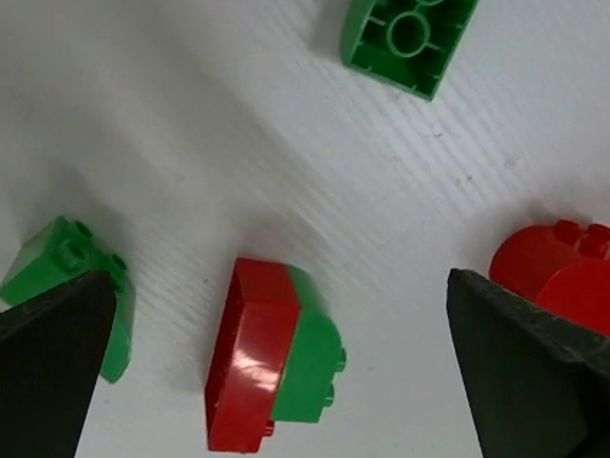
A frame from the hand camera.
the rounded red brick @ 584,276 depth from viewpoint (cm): 20.7
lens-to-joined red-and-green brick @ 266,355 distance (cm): 19.0
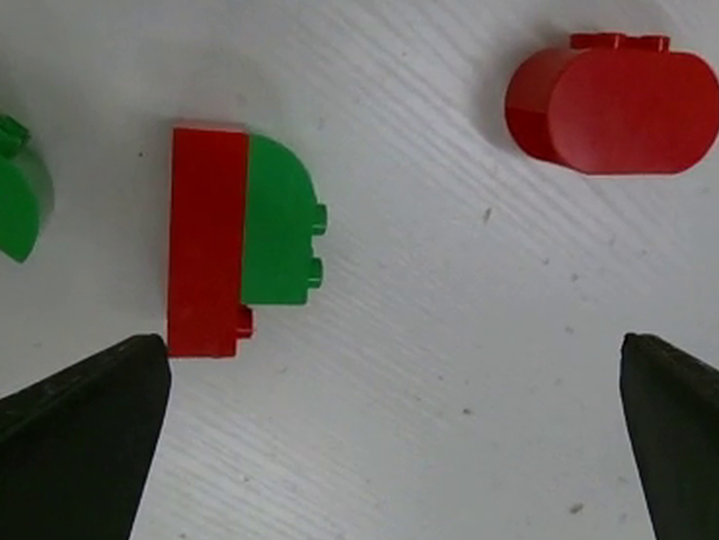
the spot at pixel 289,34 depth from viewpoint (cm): 23.0
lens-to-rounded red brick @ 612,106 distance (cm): 22.6
